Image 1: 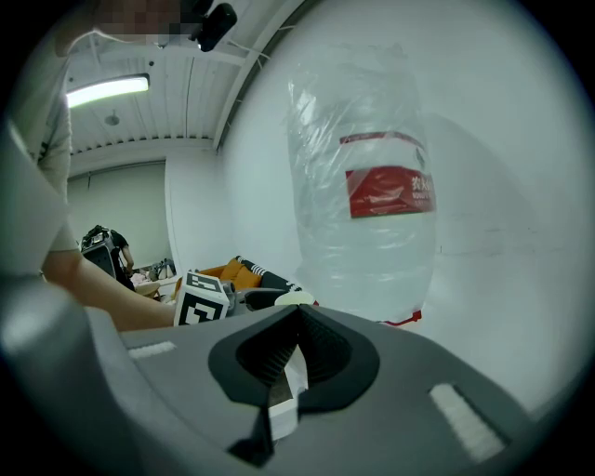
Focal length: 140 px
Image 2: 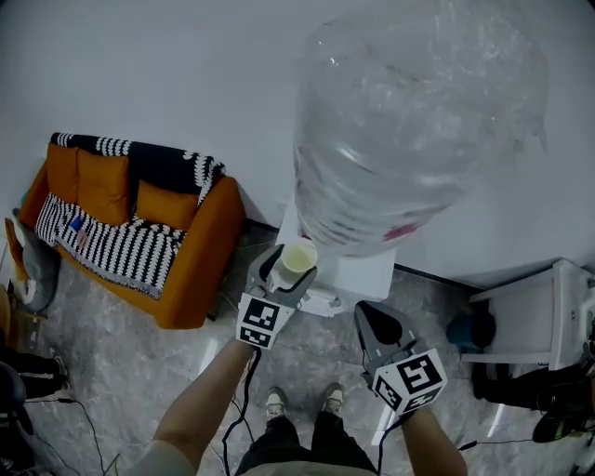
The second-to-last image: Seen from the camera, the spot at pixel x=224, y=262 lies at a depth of 243.8cm.
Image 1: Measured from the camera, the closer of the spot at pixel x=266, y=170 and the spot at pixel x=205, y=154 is the spot at pixel x=266, y=170.
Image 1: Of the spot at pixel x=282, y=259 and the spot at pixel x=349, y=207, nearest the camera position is the spot at pixel x=349, y=207.
